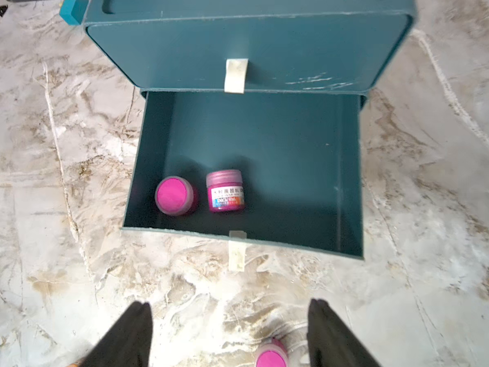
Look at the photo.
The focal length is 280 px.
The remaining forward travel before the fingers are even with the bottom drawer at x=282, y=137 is 197 millimetres.
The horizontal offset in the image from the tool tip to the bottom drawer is 52 millimetres to the right.
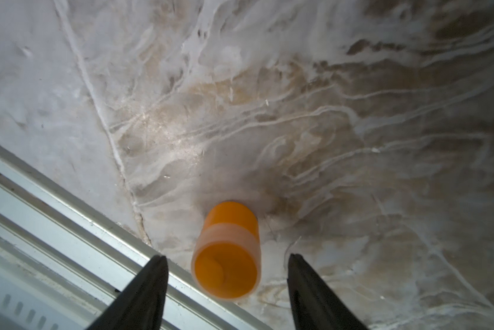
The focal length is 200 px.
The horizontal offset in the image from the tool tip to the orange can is 1 millimetre to the left.
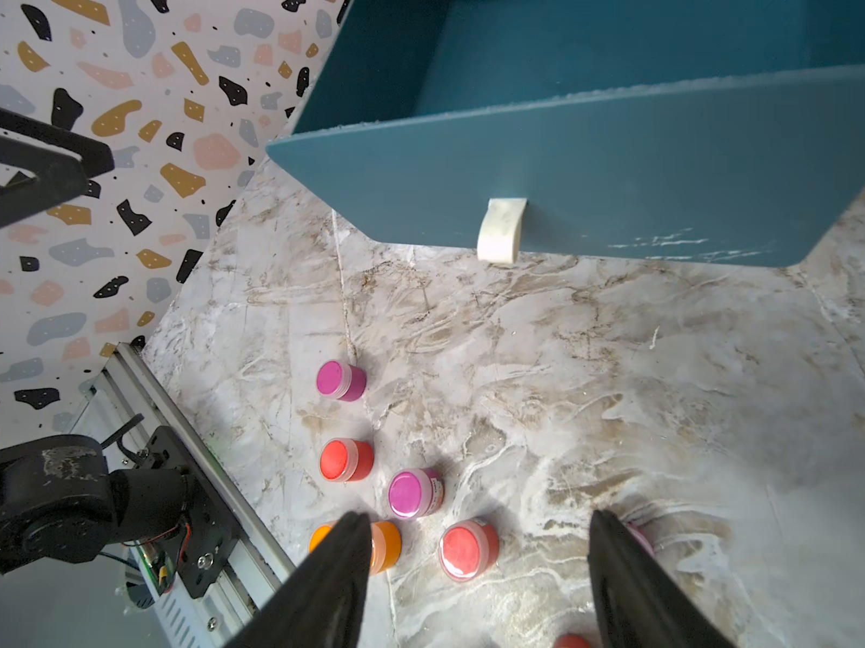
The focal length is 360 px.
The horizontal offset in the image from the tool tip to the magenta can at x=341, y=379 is 129 millimetres to the left.
